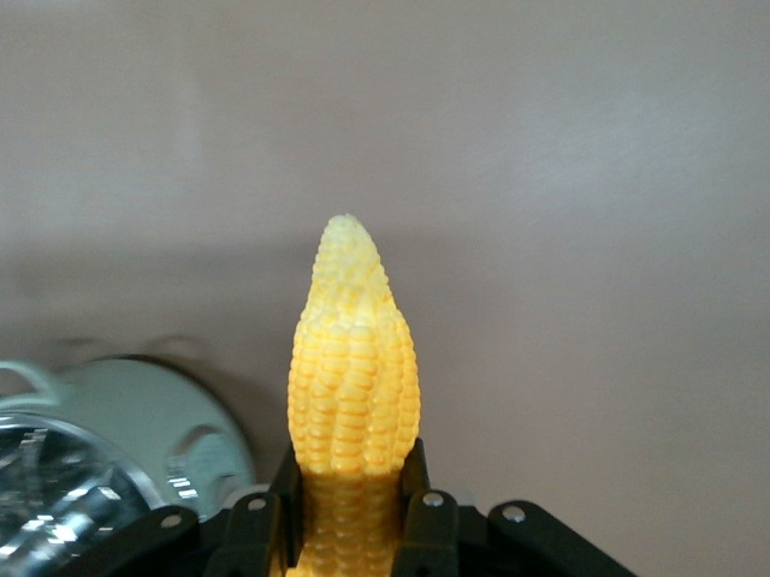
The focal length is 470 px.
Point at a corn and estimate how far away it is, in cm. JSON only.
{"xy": [354, 391], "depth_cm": 13.1}
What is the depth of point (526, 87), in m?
0.365
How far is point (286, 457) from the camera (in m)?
0.143
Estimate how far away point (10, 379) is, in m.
0.487
